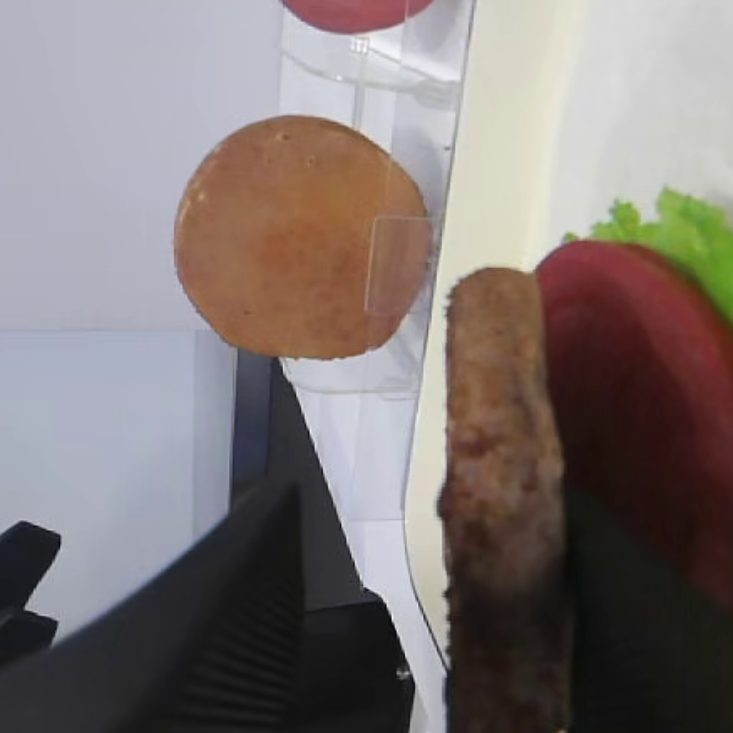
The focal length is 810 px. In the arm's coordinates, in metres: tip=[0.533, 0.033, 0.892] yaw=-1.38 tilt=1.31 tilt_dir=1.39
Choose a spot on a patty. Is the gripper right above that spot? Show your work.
Patty: pixel (504, 536)
Spot straight below the gripper: (678, 511)
Error right in the image ≈ 0.024 m (measured parallel to the ground, though from here the point appears left of the landing spot)
Error up in the image ≈ 0.004 m
Image right, in the arm's axes = (cos(yaw), sin(yaw)) = (cos(-1.38), sin(-1.38)) = (0.190, -0.982)
Image up, in the arm's axes = (-sin(yaw), cos(yaw)) = (0.982, 0.190)
Move = error right × image right + error up × image up = 0.024 × (0.190, -0.982) + 0.004 × (0.982, 0.190) = (0.008, -0.023) m
New position = tip + move = (0.533, 0.033) + (0.008, -0.023) = (0.541, 0.010) m
Length of the move = √(0.008² + (-0.023)²) = 0.024 m
Lined up (within 0.02 m)? 0.024 ≥ 0.02, so no
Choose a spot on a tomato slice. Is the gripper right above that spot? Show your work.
Tomato slice: pixel (655, 417)
Spot straight below the gripper: (678, 511)
Error right in the image ≈ -0.005 m
Error up in the image ≈ 0.015 m
Image right, in the arm's axes = (cos(yaw), sin(yaw)) = (cos(-1.38), sin(-1.38)) = (0.190, -0.982)
Image up, in the arm's axes = (-sin(yaw), cos(yaw)) = (0.982, 0.190)
Move = error right × image right + error up × image up = -0.005 × (0.190, -0.982) + 0.015 × (0.982, 0.190) = (0.014, 0.008) m
New position = tip + move = (0.533, 0.033) + (0.014, 0.008) = (0.547, 0.041) m
Length of the move = √(0.014² + 0.008²) = 0.016 m
Lined up (within 0.02 m)? 0.016 < 0.02, so yes
